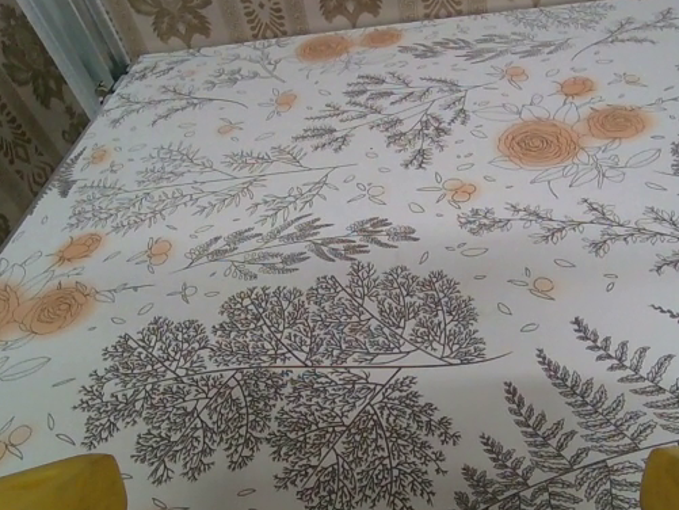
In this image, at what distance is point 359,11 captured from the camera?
16.49 inches

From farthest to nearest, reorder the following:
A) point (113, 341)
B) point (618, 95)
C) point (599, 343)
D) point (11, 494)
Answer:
point (618, 95) → point (113, 341) → point (599, 343) → point (11, 494)

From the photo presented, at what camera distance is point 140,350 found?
0.718ft

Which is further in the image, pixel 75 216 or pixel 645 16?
pixel 645 16

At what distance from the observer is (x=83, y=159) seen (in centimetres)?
33.2

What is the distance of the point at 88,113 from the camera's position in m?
0.463

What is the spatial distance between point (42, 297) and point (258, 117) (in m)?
0.157

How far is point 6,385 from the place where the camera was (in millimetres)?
220

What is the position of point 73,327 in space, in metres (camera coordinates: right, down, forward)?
(-0.115, 0.032, 0.235)

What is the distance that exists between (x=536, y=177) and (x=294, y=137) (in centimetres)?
13.6

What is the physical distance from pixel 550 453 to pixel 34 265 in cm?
25.2

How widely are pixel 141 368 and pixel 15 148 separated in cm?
26.2

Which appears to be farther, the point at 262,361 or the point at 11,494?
the point at 262,361

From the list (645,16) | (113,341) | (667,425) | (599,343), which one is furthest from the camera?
(645,16)

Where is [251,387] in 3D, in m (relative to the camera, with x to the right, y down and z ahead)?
(-0.032, 0.049, 0.196)

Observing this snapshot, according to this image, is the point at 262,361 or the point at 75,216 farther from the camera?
the point at 75,216

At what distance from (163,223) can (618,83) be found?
0.256 metres

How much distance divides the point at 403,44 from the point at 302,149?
123 millimetres

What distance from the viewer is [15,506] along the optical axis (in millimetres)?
68

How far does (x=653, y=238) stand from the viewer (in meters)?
0.206

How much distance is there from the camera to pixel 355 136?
295 mm

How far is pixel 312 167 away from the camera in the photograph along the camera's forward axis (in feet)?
0.930

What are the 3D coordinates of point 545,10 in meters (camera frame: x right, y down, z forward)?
(0.141, -0.167, 0.358)
